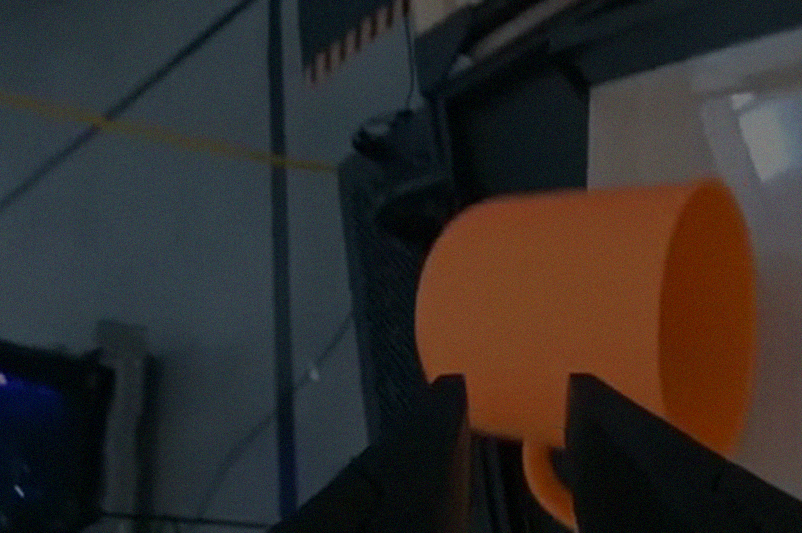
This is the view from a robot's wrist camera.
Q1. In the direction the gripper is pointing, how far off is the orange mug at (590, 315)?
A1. 8.1 cm

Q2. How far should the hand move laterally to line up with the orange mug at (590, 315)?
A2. 2.7 cm right

